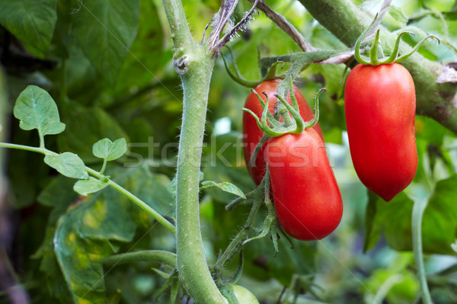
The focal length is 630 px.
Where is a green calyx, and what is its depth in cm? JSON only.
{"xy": [375, 48], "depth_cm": 34.6}
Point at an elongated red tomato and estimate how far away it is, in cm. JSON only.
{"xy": [381, 127], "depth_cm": 34.3}
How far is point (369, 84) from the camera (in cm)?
34.7
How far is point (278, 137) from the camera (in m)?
0.348
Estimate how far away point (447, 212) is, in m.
0.518
